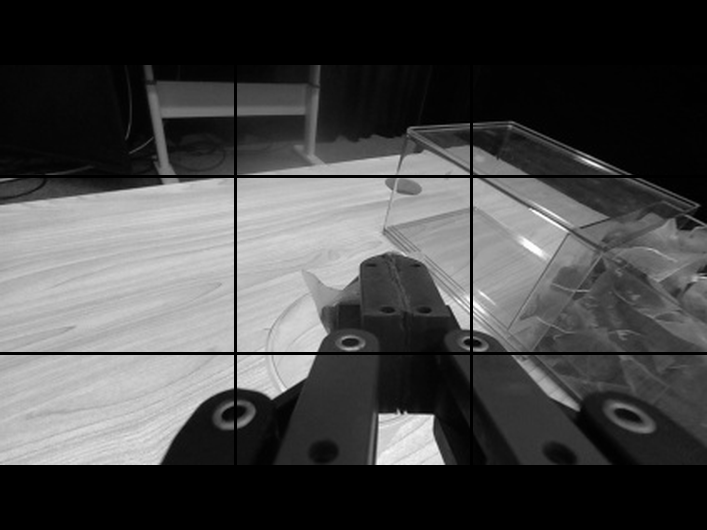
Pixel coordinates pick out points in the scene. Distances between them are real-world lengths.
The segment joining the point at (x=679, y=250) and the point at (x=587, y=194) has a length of 13.0 cm.
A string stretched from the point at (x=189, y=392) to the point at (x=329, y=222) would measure 21.9 cm.
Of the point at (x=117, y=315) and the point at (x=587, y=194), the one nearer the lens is the point at (x=117, y=315).
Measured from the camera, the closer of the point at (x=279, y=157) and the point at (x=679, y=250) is the point at (x=679, y=250).
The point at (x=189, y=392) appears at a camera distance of 21.7 cm.
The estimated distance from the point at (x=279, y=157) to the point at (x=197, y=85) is 54.5 cm.
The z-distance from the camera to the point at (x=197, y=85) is 149.2 cm.
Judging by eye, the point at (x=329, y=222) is 38.3 cm from the camera.
